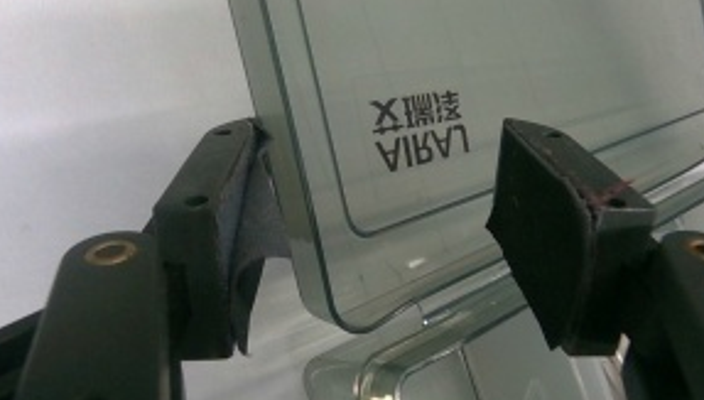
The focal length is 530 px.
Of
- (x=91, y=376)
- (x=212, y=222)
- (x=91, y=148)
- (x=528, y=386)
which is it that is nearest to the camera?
(x=91, y=376)

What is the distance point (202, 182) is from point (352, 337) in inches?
2.59

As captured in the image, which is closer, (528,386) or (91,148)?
(91,148)

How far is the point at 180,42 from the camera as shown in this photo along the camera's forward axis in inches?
5.51

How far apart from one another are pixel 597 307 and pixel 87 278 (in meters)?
0.073

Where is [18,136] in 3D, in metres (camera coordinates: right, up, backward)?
(-0.074, 0.014, -0.118)

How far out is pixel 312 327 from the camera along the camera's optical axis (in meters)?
0.134

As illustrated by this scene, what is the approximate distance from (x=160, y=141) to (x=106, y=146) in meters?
0.012

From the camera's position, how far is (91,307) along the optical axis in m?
0.064

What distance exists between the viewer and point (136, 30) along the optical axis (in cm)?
13.6

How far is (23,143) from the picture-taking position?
0.118m

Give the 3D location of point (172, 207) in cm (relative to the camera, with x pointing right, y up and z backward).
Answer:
(-2.6, -0.1, -7.8)

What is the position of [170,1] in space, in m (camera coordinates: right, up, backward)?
(-0.048, 0.053, -0.142)

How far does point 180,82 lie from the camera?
13.7cm

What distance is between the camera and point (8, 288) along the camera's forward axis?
4.35 inches

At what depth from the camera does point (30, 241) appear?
0.114 metres

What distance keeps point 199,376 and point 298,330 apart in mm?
26

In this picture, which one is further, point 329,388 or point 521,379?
point 521,379

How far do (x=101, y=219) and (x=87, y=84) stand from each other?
3.3 centimetres

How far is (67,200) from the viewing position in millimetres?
119

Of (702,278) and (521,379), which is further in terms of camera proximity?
(521,379)

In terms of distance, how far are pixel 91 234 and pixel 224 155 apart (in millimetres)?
46

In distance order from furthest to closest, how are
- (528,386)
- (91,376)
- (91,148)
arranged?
(528,386)
(91,148)
(91,376)
